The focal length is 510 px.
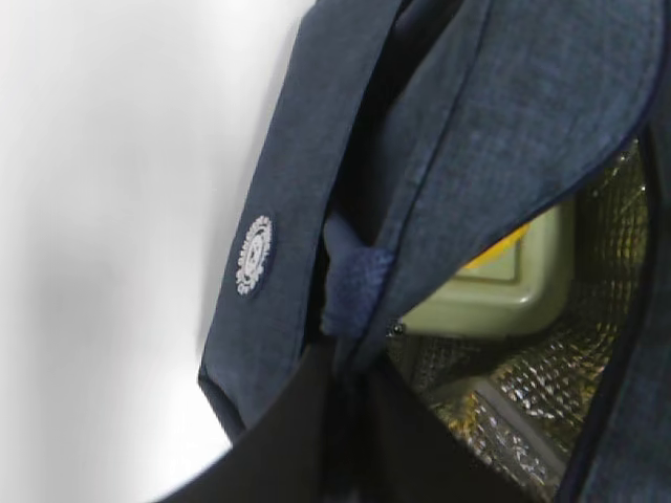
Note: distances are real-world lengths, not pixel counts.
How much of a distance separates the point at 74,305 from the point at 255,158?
0.443 ft

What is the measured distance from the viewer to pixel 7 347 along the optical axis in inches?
11.45

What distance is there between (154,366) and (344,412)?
23.3cm

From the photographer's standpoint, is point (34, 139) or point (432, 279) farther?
point (34, 139)

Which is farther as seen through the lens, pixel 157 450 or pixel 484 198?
pixel 157 450

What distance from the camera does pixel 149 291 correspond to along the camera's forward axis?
30.4 cm

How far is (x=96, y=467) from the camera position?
11.30 inches

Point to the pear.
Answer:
(504, 245)

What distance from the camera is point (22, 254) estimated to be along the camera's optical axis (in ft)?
0.982

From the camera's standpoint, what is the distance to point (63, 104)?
0.315m

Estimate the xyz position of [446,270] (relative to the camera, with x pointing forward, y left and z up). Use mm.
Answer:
(105, -23, -8)

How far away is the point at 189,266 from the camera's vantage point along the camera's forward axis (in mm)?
309

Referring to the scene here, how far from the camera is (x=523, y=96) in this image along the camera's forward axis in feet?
0.362

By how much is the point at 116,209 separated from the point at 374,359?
0.248m

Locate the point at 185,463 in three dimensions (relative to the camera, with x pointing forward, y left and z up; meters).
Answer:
(0.293, 0.085, -0.129)

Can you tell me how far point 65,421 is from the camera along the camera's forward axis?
28.9 cm

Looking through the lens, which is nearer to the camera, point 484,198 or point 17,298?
point 484,198

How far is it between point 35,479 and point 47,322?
85mm
